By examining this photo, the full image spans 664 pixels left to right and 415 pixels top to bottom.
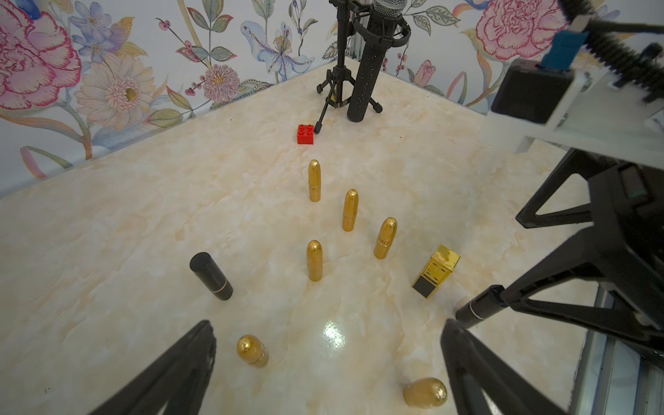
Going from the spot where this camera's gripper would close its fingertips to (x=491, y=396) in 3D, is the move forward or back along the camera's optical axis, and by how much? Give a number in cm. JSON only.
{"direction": "back", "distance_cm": 2.7}

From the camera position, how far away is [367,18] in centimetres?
39.1

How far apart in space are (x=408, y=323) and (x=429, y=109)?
1.542 feet

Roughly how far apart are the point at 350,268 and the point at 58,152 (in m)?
0.56

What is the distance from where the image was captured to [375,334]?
0.872 feet

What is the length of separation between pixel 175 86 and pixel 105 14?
0.14 m

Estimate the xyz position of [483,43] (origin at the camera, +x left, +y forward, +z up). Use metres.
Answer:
(-0.367, 0.553, 0.353)

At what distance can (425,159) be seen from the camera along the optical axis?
452 millimetres

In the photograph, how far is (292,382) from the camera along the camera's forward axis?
23.7 cm

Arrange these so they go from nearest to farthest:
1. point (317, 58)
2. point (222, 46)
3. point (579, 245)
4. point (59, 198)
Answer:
1. point (579, 245)
2. point (59, 198)
3. point (222, 46)
4. point (317, 58)

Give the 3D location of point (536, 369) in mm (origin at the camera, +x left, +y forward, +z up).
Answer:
(-222, 249, -169)

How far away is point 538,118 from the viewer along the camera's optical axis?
129 mm

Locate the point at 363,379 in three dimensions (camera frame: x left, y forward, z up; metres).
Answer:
(-0.036, 0.240, -0.172)

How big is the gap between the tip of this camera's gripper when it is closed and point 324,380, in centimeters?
18.8

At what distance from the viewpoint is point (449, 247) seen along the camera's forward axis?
33.8 centimetres

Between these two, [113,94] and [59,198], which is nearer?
[59,198]

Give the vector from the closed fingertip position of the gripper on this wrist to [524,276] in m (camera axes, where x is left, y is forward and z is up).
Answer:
(-0.131, 0.061, 0.003)

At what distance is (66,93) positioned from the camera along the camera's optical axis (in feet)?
1.28

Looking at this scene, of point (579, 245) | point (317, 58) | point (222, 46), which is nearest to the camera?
point (579, 245)

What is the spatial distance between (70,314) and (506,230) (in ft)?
1.92

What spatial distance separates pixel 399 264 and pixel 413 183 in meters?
0.15

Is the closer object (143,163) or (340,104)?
(143,163)

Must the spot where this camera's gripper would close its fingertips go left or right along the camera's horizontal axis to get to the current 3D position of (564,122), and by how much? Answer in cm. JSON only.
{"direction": "right", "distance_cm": 12.9}

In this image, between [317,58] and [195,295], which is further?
[317,58]

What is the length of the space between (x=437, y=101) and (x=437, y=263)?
48.0 cm

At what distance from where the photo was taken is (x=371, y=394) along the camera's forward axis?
0.763ft

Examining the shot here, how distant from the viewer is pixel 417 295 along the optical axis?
0.29m
